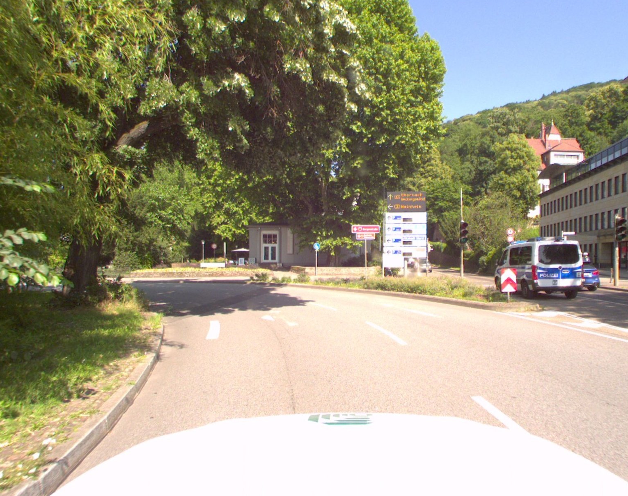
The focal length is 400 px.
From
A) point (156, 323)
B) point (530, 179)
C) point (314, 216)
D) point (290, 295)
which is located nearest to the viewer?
point (156, 323)

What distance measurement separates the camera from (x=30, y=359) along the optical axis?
570 centimetres

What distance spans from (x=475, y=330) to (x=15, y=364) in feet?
26.6

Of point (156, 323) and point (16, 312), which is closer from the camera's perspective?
point (16, 312)

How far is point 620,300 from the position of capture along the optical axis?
1427cm

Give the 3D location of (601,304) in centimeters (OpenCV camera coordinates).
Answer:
(997, 192, 1323)

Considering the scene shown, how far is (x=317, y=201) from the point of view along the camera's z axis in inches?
1735

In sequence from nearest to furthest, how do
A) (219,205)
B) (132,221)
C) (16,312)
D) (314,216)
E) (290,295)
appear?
(16,312), (132,221), (290,295), (314,216), (219,205)

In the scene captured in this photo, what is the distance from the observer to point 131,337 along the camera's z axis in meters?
7.84

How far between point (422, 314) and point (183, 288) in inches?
672

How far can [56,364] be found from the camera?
5.51m

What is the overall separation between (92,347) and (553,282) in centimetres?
1501

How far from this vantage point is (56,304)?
482 inches

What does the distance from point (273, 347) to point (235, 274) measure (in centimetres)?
2985

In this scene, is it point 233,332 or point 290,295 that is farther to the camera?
point 290,295

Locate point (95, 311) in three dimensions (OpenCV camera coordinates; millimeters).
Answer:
(-5990, 1744, 11249)

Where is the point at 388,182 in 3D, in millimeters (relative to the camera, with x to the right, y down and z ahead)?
(8995, -7703, 47677)

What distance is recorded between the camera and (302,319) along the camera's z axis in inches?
431

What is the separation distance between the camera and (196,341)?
8.29 meters

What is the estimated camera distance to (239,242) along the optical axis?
79.3m

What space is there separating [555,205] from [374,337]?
58677 mm

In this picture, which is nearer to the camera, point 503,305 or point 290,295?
point 503,305

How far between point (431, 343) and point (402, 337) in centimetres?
78
